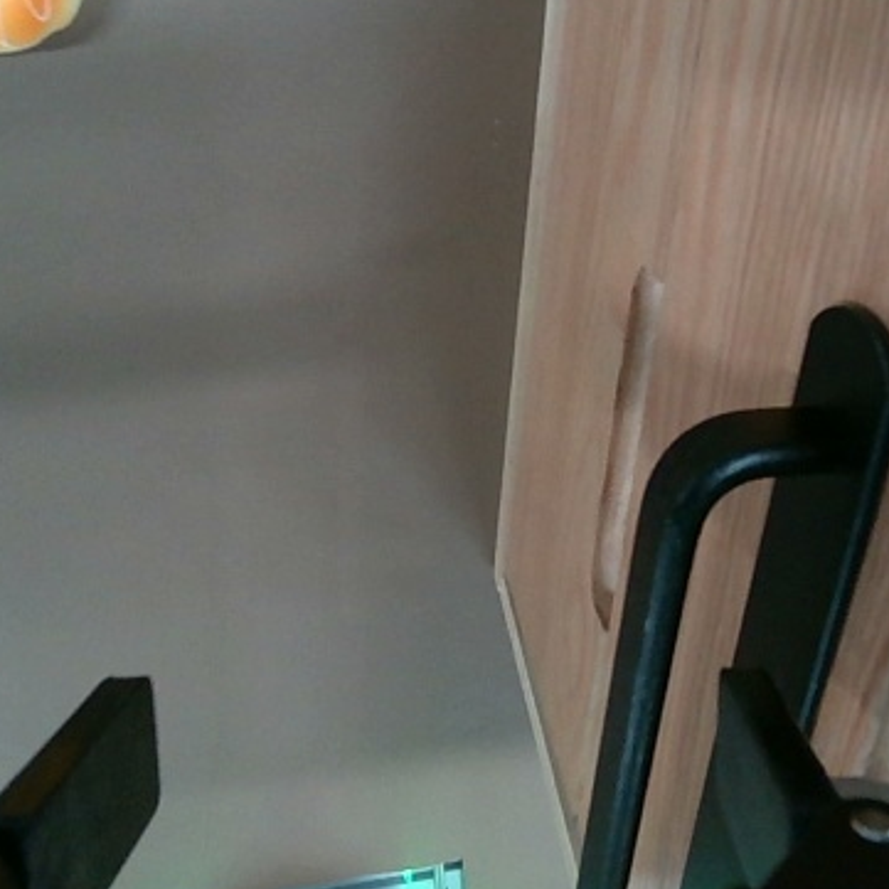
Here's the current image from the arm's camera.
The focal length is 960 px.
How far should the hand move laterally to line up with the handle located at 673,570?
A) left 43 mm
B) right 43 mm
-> B
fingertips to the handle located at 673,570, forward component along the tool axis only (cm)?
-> 0.9 cm
